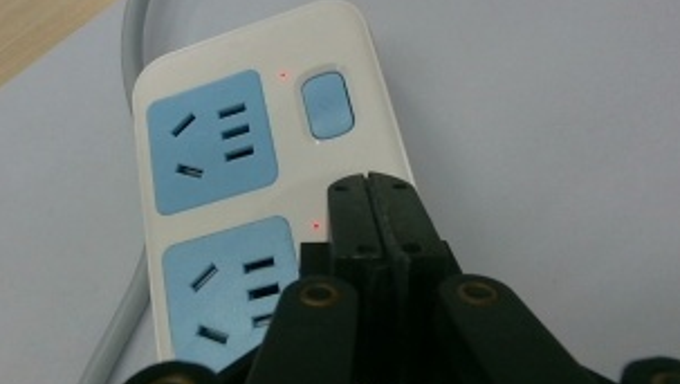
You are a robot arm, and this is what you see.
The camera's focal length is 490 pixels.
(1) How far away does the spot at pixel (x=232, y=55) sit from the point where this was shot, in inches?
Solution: roughly 5.4 in
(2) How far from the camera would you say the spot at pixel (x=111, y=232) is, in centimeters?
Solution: roughly 16.3 cm
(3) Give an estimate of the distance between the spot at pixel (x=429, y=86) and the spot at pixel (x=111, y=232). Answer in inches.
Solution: roughly 4.6 in
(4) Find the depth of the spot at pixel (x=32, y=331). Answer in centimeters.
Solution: roughly 15.9 cm
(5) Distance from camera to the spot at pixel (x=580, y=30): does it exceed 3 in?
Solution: yes
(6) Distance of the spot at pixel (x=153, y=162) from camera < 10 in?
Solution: yes
